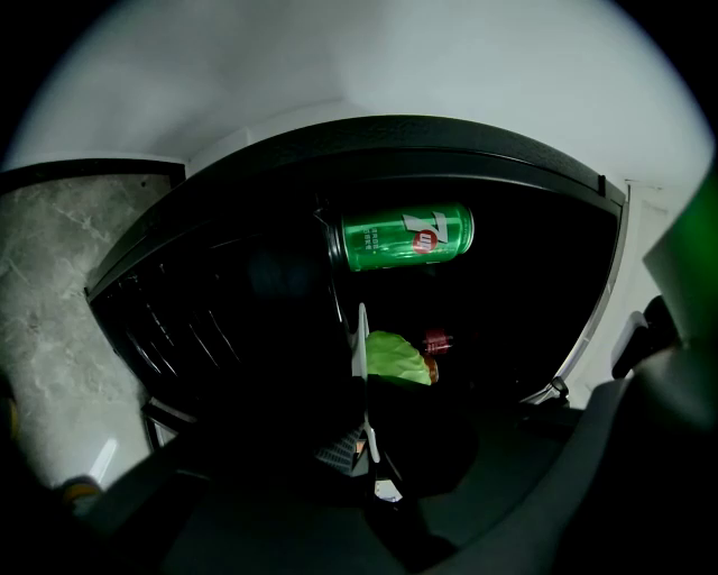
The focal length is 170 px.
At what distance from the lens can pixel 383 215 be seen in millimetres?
130

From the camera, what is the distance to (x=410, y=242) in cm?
13.2

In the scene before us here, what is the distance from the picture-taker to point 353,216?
13.0 centimetres

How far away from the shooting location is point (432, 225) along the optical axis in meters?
0.128

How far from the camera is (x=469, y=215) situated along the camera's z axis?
0.128 metres

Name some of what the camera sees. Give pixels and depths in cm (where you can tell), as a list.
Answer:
- cabbage [398,358]
- plate [362,337]
- green can [405,237]: 13.1 cm
